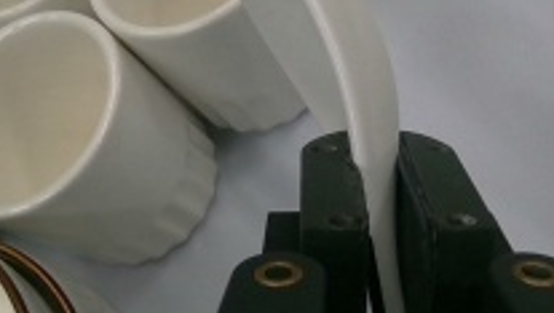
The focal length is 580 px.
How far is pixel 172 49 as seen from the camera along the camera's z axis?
0.16m

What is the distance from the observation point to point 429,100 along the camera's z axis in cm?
19.9

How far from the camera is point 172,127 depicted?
18.3 centimetres

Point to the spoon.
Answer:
[330, 28]

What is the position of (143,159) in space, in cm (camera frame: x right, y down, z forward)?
(-3.7, 0.1, 16.8)

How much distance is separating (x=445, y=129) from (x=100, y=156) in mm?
110

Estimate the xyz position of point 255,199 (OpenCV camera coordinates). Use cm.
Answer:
(-0.7, 1.5, 20.9)

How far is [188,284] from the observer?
20.6 centimetres

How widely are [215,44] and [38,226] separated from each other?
6.8 centimetres

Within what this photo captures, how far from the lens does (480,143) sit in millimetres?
187

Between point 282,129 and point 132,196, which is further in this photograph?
point 282,129

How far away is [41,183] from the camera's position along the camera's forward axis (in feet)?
0.67

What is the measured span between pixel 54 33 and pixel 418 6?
0.413 ft

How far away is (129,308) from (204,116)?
0.239 ft

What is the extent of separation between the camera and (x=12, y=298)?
127 millimetres

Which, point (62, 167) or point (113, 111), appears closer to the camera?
point (113, 111)

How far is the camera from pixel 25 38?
181 mm
